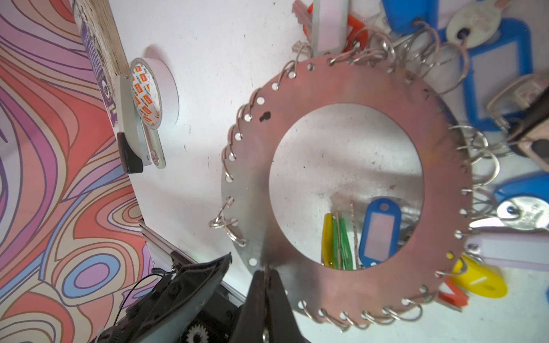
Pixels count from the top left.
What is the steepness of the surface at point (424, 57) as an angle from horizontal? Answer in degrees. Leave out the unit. 0
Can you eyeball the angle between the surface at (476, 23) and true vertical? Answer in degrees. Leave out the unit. 89
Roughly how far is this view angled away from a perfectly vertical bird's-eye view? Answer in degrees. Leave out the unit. 41
